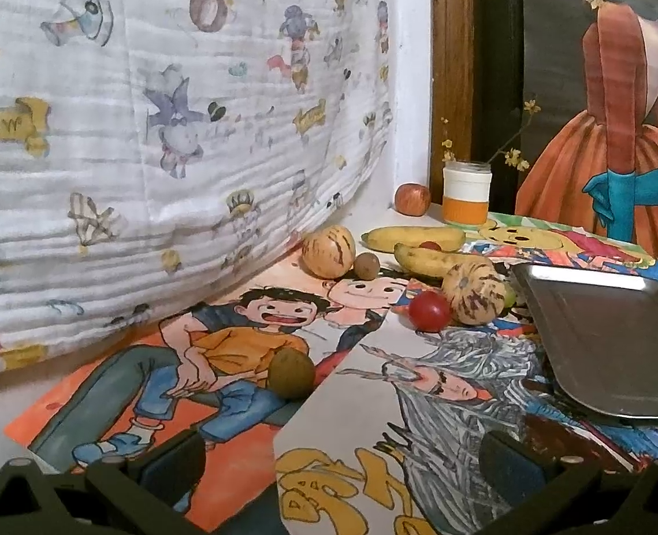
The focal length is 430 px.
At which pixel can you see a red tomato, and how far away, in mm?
[428,310], 314 mm

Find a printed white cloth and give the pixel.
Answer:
(106, 102)

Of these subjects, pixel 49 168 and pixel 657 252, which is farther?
pixel 657 252

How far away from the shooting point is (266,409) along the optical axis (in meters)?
0.220

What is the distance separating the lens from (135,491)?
72 mm

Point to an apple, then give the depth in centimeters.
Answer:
(412,199), 75.4 centimeters

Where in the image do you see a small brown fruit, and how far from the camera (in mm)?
(367, 264), 426 mm

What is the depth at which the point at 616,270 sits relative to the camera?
0.469m

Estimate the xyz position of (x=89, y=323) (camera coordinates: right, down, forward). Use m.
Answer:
(-0.141, 0.029, 0.222)

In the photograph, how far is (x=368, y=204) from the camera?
0.710 metres

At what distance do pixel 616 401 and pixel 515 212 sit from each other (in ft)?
2.703

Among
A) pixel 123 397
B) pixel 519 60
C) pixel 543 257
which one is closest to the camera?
pixel 123 397

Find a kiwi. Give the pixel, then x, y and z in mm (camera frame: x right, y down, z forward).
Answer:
(290,372), at (-21, 58, 230)

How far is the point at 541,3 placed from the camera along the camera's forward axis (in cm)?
78.2

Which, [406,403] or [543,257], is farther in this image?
[543,257]

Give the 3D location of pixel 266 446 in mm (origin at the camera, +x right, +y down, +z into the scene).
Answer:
(-31, 84, 189)

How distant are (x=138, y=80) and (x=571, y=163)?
94.7 centimetres

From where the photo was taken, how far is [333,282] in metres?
0.432

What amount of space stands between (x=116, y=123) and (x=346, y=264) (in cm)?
26.4

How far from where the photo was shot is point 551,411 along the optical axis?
8.18 inches

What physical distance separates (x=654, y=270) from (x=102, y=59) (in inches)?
24.54

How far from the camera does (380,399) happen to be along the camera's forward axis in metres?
0.208
